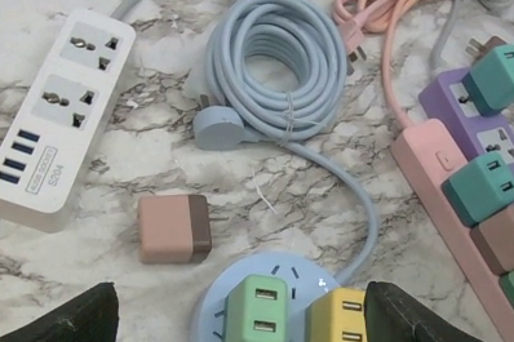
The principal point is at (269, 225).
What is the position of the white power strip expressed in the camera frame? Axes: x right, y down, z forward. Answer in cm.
(-13.2, -7.0, 35.9)
